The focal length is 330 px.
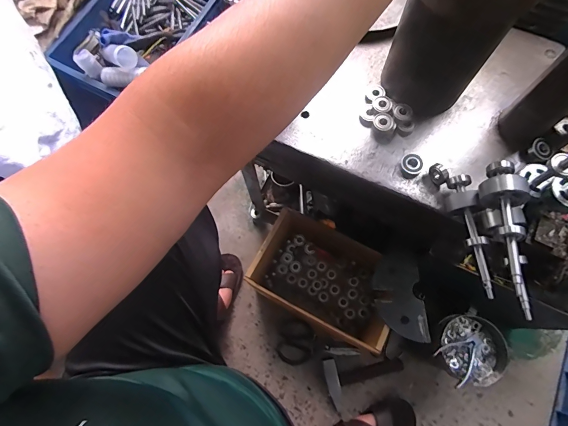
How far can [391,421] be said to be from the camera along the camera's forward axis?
76.5 cm

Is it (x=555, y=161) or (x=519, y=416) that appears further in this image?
(x=519, y=416)

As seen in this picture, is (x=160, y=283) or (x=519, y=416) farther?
(x=519, y=416)

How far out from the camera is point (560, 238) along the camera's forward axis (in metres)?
0.554

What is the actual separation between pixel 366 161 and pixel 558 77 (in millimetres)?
252

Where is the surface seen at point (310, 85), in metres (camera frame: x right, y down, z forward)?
(0.021, -0.100, 0.259)

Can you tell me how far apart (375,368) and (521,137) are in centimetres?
61.6

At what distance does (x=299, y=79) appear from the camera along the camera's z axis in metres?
0.241

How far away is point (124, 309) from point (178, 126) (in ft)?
1.038

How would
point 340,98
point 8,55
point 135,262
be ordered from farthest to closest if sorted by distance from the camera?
point 8,55 > point 340,98 > point 135,262

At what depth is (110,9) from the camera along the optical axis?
0.892 metres

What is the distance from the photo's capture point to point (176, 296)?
1.541 feet

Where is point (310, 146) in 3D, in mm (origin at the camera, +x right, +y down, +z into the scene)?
(42, -105, 525)

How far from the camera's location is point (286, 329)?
0.856 m

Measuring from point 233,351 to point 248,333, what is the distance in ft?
0.191

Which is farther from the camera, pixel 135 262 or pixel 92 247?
pixel 135 262

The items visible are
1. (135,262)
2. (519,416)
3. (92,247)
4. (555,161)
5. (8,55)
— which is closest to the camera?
(92,247)

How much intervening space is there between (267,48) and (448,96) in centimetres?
39.5

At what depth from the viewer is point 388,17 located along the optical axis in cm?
56.6

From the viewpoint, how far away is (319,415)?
31.71 inches

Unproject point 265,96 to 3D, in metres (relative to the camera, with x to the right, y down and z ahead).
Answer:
(-0.012, -0.079, 0.223)

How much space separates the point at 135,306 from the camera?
0.433 metres

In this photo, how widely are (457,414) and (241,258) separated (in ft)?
2.156
